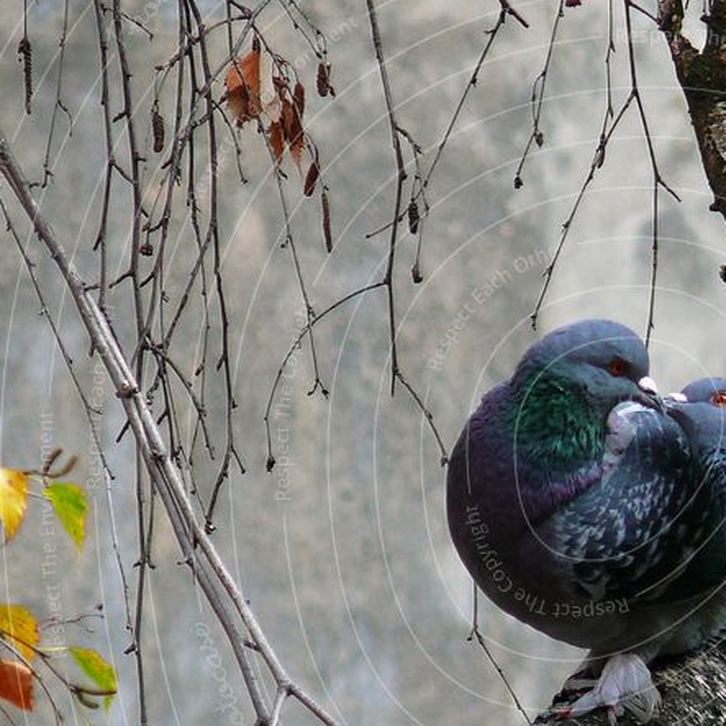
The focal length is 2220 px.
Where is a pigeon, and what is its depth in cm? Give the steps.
Location: (590, 513)
Opposite edges: (538, 343), (649, 713)
Span in pixels = √((649 - 538)² + (713 - 343)²) = 386 px
True span ≈ 17.0 cm
Distance from the camera = focal length · true span / span in pixels = 2220 · 17.0 / 386 = 97.8 cm
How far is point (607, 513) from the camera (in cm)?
97.1
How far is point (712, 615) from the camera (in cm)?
101.0
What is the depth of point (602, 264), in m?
1.165
